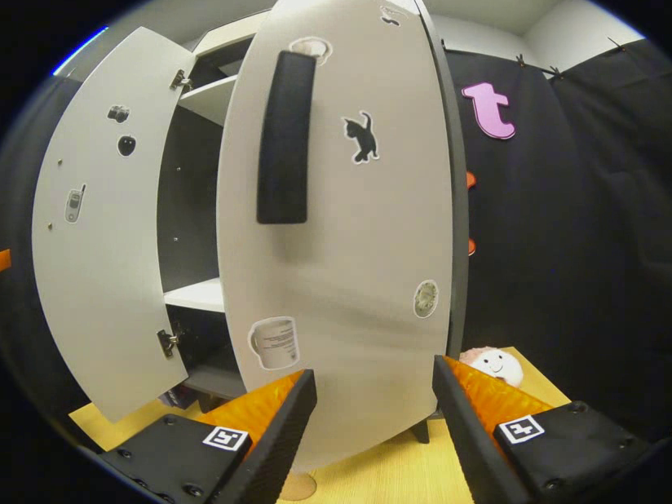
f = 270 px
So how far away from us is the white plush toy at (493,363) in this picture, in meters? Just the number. 0.495
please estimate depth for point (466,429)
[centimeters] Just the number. 6.6
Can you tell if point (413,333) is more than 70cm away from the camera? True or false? false
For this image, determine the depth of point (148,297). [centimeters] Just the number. 35.2
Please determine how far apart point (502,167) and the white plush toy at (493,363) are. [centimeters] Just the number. 75.1
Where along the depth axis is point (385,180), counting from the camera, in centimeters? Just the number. 24.3
